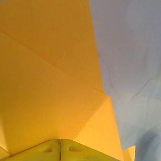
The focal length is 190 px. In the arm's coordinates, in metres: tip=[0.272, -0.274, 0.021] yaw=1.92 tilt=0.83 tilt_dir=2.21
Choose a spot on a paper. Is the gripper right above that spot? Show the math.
Paper: at (23, 72)
Going straight down, the gripper lands at: (54, 146)
Gap right in the picture ≈ -0.017 m
Gap up in the picture ≈ 0.040 m
Picture right, in the arm's axes = (cos(yaw), sin(yaw)) = (cos(1.92), sin(1.92)) = (-0.342, 0.940)
Picture up, in the arm's axes = (-sin(yaw), cos(yaw)) = (-0.940, -0.342)
Move = gap right * picture right + gap up * picture up = -0.017 * (-0.342, 0.940) + 0.040 * (-0.940, -0.342) = (-0.032, -0.030) m
Goal = tip + move = (0.272, -0.274) + (-0.032, -0.030) = (0.240, -0.304) m
Distance to move = sqrt((-0.032)^2 + (-0.030)^2) = 0.044 m
Lined up (within 0.02 m)? 0.044 >= 0.02, so no
